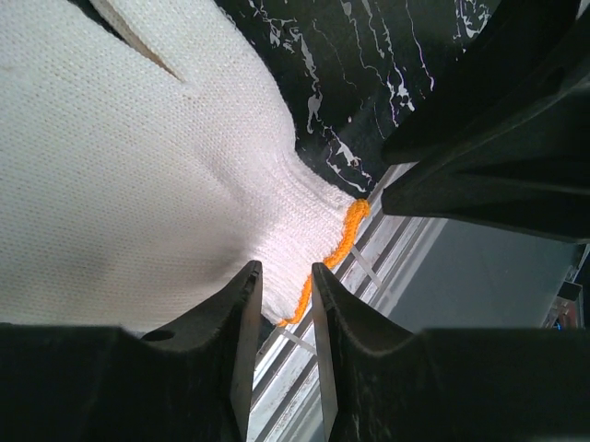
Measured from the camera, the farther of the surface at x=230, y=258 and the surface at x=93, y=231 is the surface at x=230, y=258.
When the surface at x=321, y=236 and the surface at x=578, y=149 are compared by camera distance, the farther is the surface at x=321, y=236.
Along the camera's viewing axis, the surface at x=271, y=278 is 0.18 m out.
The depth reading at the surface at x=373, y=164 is 0.24 m.
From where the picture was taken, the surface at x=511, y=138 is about 0.13 m away.
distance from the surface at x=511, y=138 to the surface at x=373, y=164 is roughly 0.12 m
